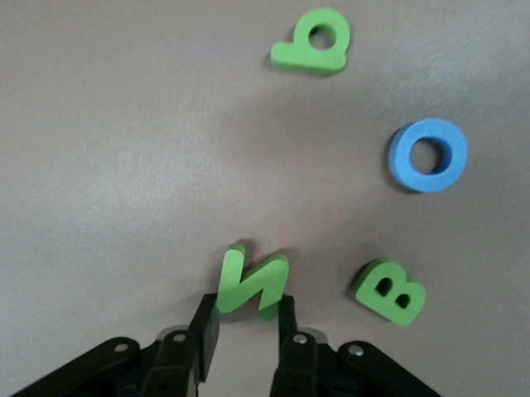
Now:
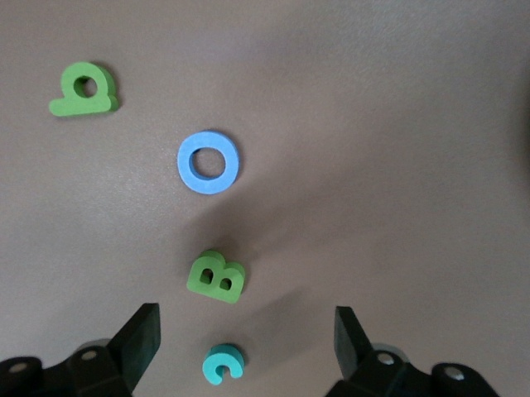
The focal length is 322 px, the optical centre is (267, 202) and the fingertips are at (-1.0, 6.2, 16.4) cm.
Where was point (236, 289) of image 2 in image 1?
[412, 310]
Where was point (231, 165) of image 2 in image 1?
[457, 163]
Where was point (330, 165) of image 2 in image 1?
out of view
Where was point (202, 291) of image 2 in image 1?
[370, 303]
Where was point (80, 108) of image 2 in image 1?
[307, 60]
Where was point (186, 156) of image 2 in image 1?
[410, 142]
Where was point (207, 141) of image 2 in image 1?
[440, 131]
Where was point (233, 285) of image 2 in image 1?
[411, 305]
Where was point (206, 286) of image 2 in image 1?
[378, 298]
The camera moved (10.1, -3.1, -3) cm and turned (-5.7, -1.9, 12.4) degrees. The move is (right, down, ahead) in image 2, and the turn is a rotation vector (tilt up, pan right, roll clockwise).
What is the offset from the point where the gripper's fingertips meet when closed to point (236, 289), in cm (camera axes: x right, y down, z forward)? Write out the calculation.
Match in image 1: (412, 310)
Lens distortion: small
With the camera's turn undone = (412, 310) rotated by (5.7, 1.9, -12.4) degrees = (438, 243)
Parallax in x = 438 − 236 = 202 px
Pixels from centre = 438 − 267 = 171 px
Depth = (focal length × move right − pixels from centre × move ahead) / parallax = (322 × 10.1 − 171 × (-3)) / 202 = (3252.2 − (-513)) / 202 = 3765.2 / 202 = 18.6 cm
Right of the camera = (x − centre x) × depth / focal length = (236 − 267) × 18.6 / 322 = -1.8 cm
Down from the camera = (y − centre y) × depth / focal length = (289 − 202) × 18.6 / 322 = 5.0 cm
Offset = (right, down, depth) − fingertips = (-1.8, 5.0, 18.6) − (-1.0, 6.2, 16.4) = (-0.8, -1.2, 2.2) cm
Would closing now pinch that exact spot? no
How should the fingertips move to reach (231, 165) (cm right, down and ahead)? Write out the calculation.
Match in image 1: (457, 163)
Lens distortion: small
With the camera's turn undone = (457, 163) rotated by (5.7, 1.9, -12.4) degrees = (459, 86)
Parallax in x = 459 − 231 = 228 px
Pixels from centre = 459 − 267 = 192 px
Depth = (focal length × move right − pixels from centre × move ahead) / parallax = (322 × 10.1 − 192 × (-3)) / 228 = (3252.2 − (-576)) / 228 = 3828.2 / 228 = 16.8 cm
Right of the camera = (x − centre x) × depth / focal length = (231 − 267) × 16.8 / 322 = -1.9 cm
Down from the camera = (y − centre y) × depth / focal length = (165 − 202) × 16.8 / 322 = -1.9 cm
Offset = (right, down, depth) − fingertips = (-1.9, -1.9, 16.8) − (-1.0, 6.2, 16.4) = (-0.9, -8.1, 0.4) cm
Would closing now pinch that exact spot? no
